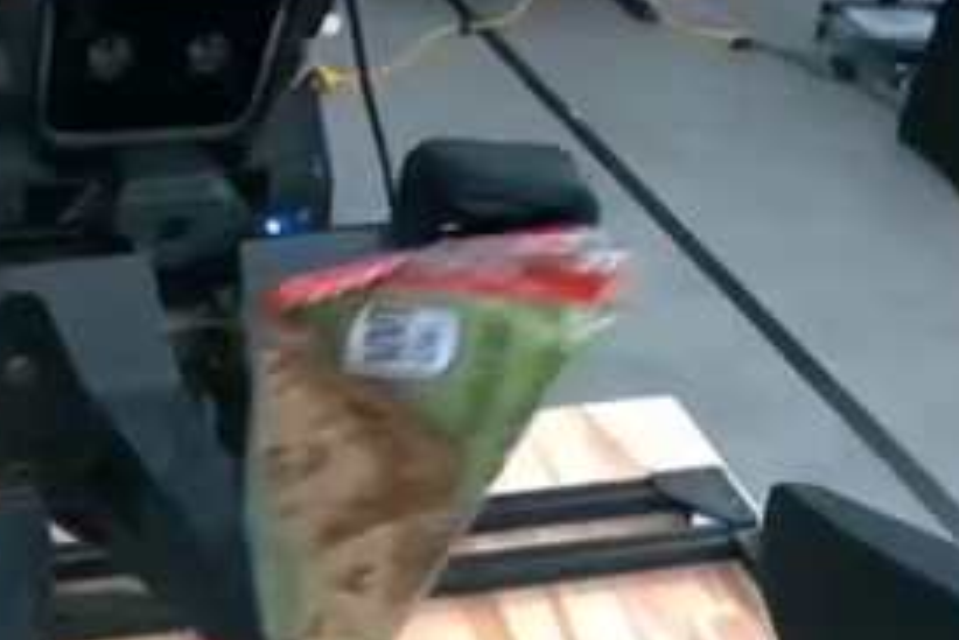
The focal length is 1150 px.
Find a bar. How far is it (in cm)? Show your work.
Position in the image: (372, 487)
Opposite edges: (254, 398), (463, 532)
Span in pixels = √((463 - 254)² + (532 - 398)²) = 248 px
True span ≈ 2.9 cm
Distance = focal length · true span / span in pixels = 1150 · 2.9 / 248 = 13.4 cm
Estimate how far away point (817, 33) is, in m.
4.36
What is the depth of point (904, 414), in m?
2.39
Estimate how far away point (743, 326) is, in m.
2.66
